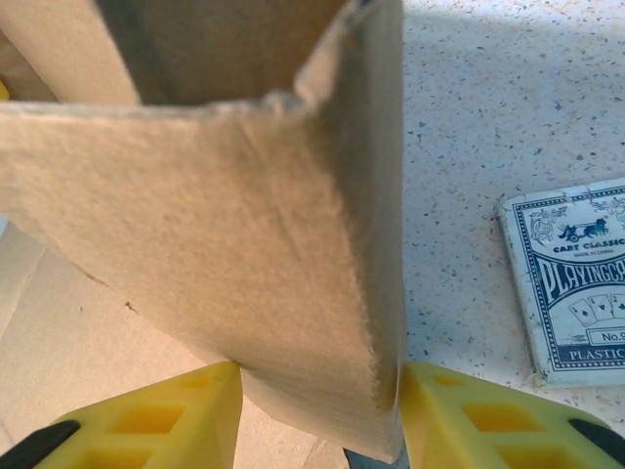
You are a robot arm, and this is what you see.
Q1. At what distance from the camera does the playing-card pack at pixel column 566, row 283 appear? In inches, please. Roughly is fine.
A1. 7

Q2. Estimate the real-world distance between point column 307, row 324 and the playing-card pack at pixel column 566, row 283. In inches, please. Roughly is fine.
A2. 6

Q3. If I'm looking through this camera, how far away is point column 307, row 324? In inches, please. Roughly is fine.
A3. 3

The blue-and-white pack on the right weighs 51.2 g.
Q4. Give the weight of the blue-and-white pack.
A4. 51.2 g

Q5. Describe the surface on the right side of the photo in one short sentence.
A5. It is a pale, hard surface with dark speckles, like terrazzo.

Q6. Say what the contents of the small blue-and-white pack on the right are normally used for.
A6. Playing card games

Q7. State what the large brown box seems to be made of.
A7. Corrugated cardboard

